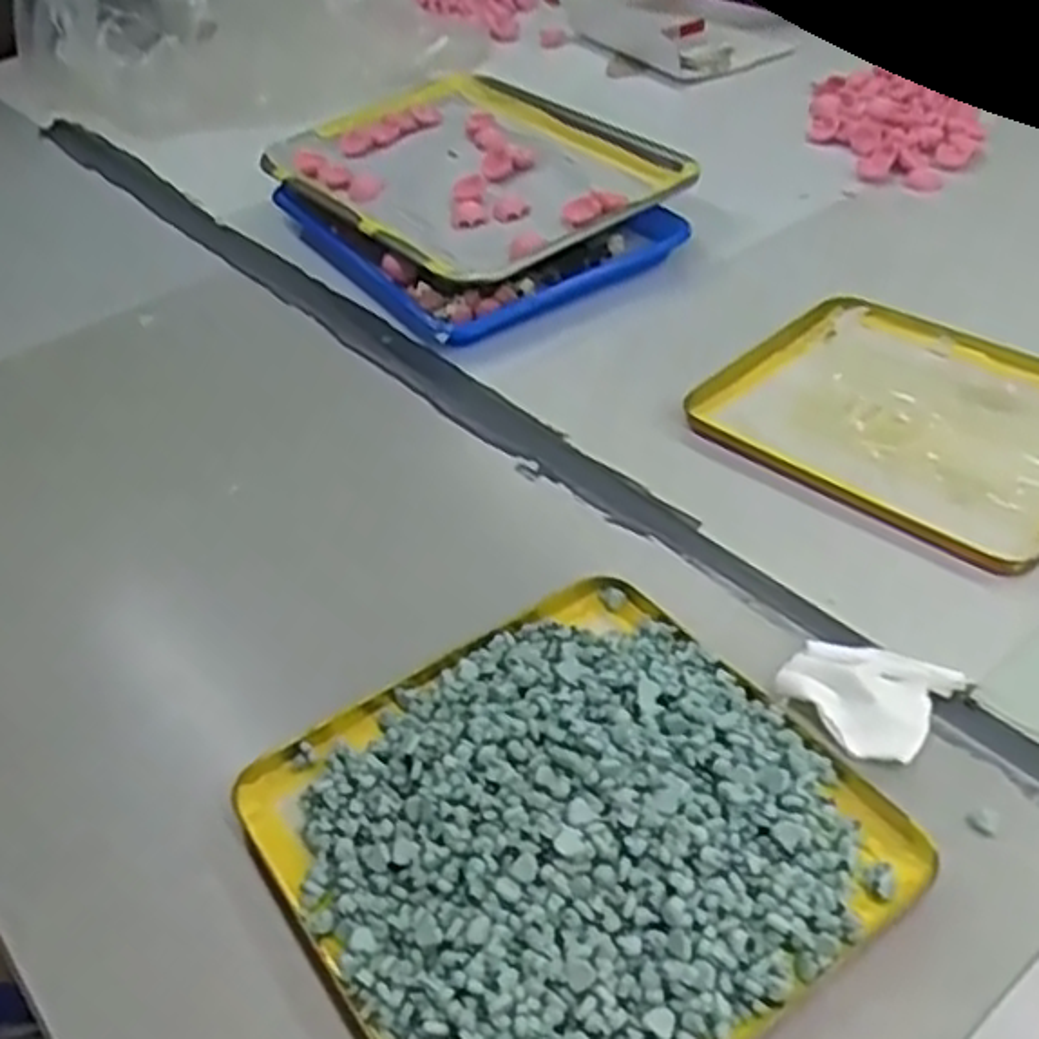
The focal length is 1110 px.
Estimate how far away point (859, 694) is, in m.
0.550
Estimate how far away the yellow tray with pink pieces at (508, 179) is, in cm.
100.6
